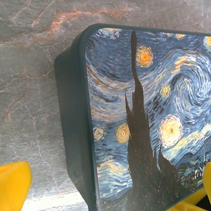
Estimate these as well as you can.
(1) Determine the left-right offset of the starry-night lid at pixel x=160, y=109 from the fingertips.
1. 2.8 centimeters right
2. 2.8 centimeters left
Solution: 1. 2.8 centimeters right
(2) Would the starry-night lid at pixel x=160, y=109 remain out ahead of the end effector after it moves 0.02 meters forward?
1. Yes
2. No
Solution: 1. Yes
